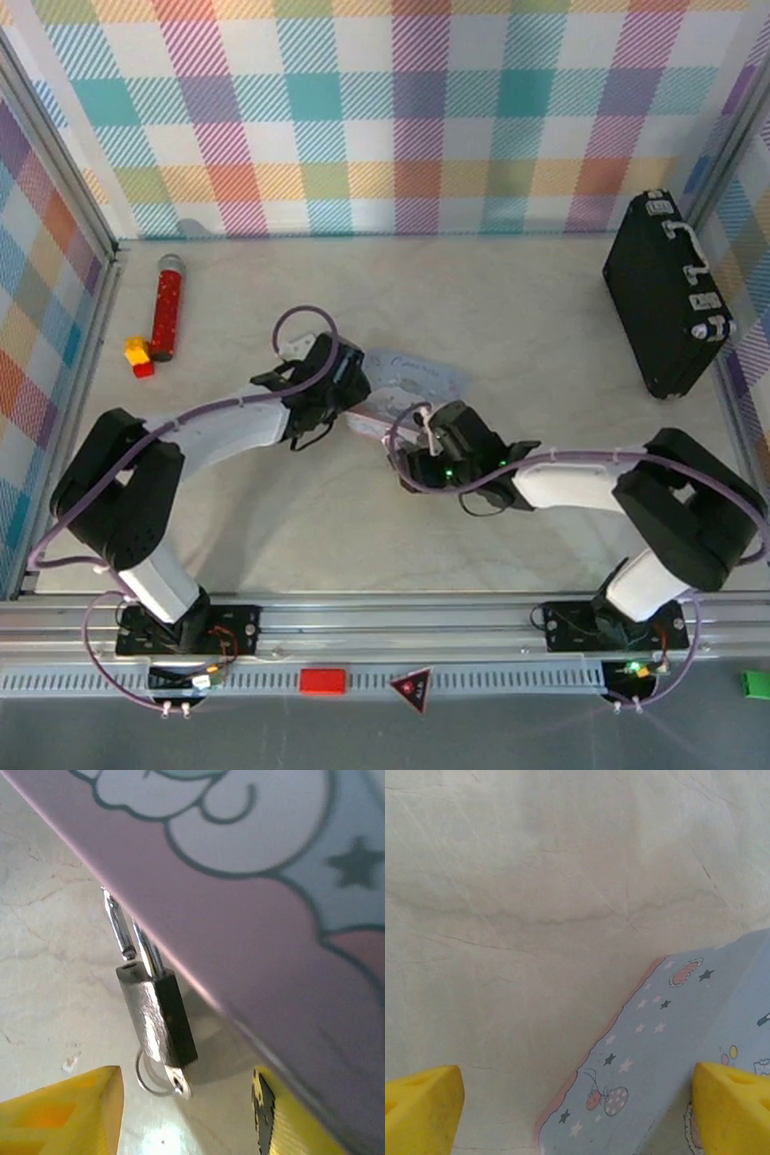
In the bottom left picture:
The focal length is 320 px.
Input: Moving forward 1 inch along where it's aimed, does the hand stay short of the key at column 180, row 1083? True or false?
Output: False
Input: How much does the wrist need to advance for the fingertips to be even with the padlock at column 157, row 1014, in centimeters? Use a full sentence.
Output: Along the tool axis, the padlock at column 157, row 1014 sits beyond the tool tip by 1.4 centimeters.
